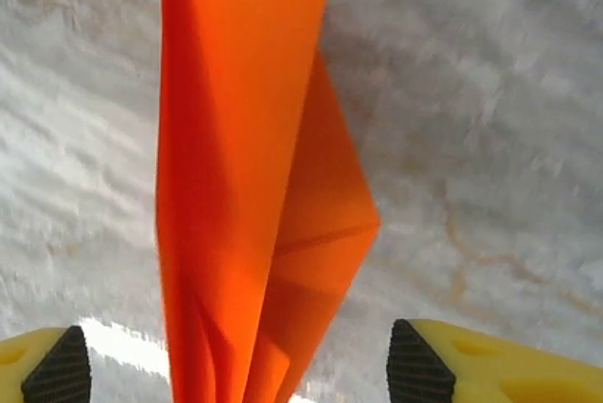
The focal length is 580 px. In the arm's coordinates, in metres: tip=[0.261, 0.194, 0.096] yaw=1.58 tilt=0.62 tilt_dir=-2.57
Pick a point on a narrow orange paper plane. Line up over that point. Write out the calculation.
Narrow orange paper plane: pixel (267, 213)
Going straight down, the gripper lands at: (336, 268)
Offset right in the picture ≈ -0.015 m
Offset up in the picture ≈ 0.017 m
Picture right, in the arm's axes = (cos(yaw), sin(yaw)) = (cos(1.58), sin(1.58)) = (-0.009, 1.000)
Picture up, in the arm's axes = (-sin(yaw), cos(yaw)) = (-1.000, -0.009)
Move = offset right × picture right + offset up × picture up = -0.015 × (-0.009, 1.000) + 0.017 × (-1.000, -0.009) = (-0.017, -0.015) m
Target = tip + move = (0.261, 0.194) + (-0.017, -0.015) = (0.244, 0.179) m
Distance to move = √((-0.017)² + (-0.015)²) = 0.023 m
Lined up to begin with (within 0.02 m)? 0.023 ≥ 0.02, so no
